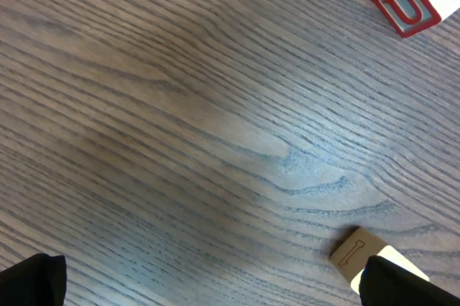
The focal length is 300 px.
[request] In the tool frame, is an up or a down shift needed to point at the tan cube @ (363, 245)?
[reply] Down
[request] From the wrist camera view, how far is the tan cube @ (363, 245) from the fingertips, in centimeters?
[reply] About 11.4 centimetres
